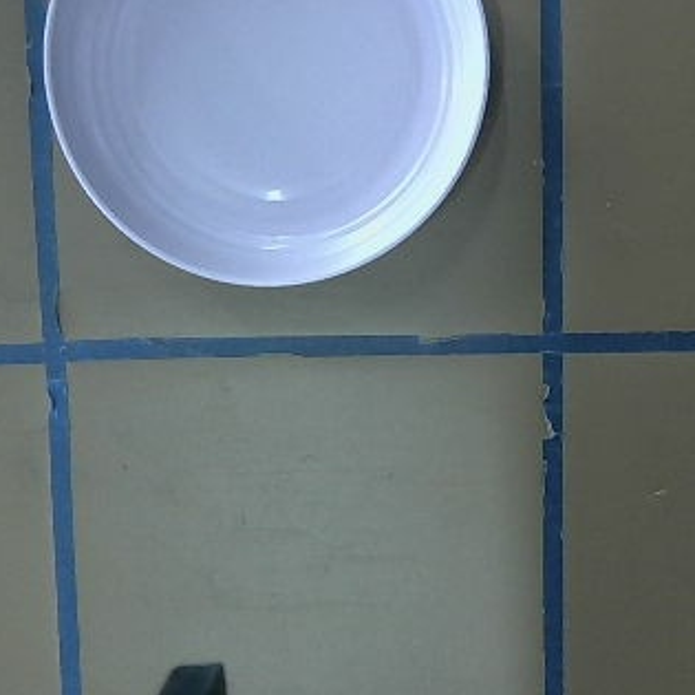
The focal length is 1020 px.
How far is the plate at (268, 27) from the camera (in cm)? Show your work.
True span ≈ 20.1 cm
Opposite edges: (45, 59), (486, 59)
Span in the image = 486 − 45 = 441 px
Depth = focal length × true span / span in the image = 1020 × 20.1 / 441 = 46.5 cm
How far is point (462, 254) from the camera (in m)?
0.493
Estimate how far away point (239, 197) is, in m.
0.488
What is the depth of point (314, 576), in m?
0.511
